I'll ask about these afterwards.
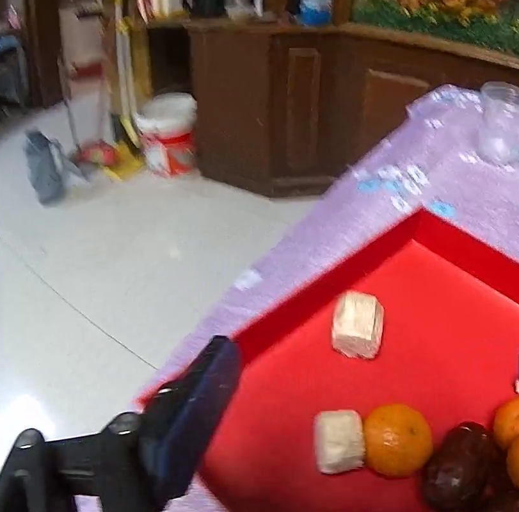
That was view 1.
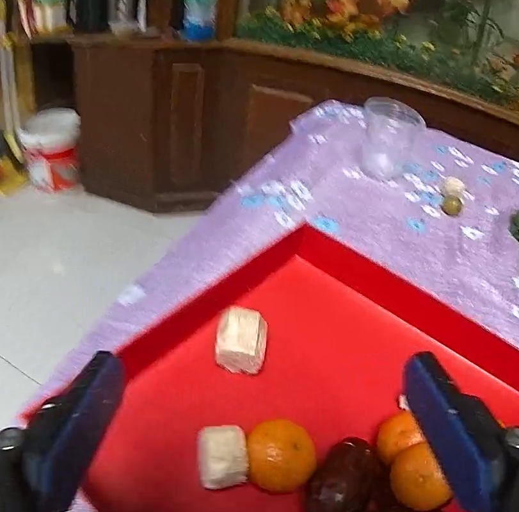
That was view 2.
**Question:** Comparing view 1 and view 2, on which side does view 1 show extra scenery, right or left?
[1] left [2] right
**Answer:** 1

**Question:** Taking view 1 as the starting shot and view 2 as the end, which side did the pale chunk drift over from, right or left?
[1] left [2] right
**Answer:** 2

